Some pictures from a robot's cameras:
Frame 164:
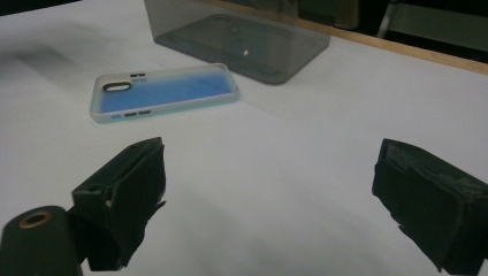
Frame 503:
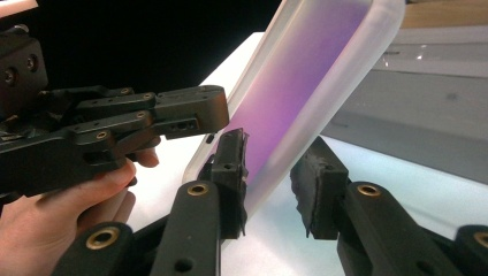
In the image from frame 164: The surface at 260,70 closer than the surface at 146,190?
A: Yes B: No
B: No
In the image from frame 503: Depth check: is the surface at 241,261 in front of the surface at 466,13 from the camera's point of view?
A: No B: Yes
B: Yes
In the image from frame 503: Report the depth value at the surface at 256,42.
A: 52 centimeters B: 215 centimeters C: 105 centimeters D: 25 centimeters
A: 52 centimeters
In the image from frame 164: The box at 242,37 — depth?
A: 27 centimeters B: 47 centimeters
A: 27 centimeters
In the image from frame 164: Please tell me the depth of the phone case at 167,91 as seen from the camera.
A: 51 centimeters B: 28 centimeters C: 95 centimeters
B: 28 centimeters
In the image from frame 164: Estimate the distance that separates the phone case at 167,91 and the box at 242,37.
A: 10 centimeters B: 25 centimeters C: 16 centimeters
A: 10 centimeters
